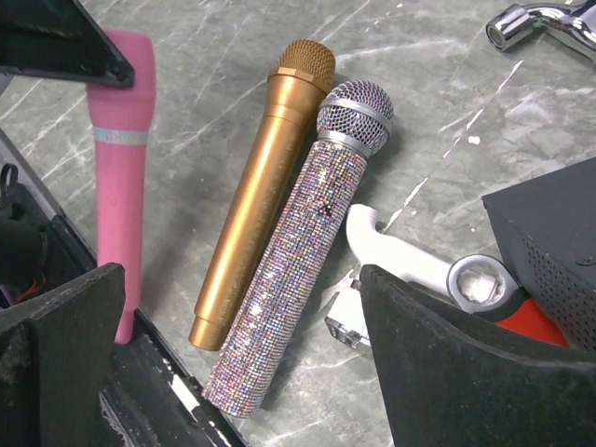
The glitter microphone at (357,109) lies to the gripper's right.
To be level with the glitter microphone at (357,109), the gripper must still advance 13.4 cm.
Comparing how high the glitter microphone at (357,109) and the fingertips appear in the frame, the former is higher.
